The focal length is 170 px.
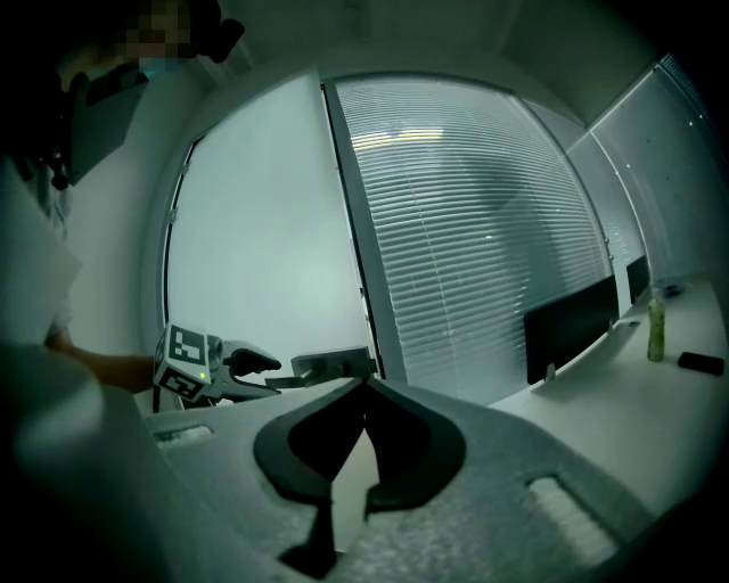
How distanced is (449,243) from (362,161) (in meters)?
0.403

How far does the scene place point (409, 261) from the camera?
1.538 ft

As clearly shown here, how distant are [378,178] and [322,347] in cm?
55.2

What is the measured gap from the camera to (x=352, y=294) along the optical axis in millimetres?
460

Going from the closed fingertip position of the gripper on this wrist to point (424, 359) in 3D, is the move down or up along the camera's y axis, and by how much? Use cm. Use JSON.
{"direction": "down", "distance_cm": 13.4}

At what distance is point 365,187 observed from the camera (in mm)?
496

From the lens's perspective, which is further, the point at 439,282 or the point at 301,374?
the point at 439,282

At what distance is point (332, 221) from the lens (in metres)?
0.483

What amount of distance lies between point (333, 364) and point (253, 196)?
24.55 inches

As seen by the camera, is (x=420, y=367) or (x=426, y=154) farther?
(x=426, y=154)

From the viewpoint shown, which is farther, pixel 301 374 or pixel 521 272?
pixel 521 272

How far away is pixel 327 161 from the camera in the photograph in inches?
19.93

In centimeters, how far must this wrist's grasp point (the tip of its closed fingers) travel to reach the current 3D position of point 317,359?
25.0

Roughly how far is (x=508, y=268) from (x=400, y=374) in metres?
0.469

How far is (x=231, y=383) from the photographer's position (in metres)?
0.187

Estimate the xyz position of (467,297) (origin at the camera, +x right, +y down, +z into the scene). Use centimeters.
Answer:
(29.3, 1.9, 45.0)

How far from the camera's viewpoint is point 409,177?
49.7 cm

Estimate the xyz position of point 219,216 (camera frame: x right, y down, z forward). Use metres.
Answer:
(-0.561, -0.286, 0.508)

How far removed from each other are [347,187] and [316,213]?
0.428 ft

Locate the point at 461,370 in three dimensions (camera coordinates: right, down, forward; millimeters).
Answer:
(276, 228, 427)

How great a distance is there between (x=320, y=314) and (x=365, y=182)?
17.11 inches

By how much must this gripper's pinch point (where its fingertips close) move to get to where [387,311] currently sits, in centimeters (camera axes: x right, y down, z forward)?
(6.6, 0.1, 34.4)

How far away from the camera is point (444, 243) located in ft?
1.542

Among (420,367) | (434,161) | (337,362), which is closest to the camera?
(337,362)

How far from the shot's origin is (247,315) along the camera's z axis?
0.469 m

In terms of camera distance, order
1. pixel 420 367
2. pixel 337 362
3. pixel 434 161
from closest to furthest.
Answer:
pixel 337 362 → pixel 420 367 → pixel 434 161

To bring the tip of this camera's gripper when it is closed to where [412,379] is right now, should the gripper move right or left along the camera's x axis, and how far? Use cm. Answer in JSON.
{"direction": "right", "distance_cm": 13.8}
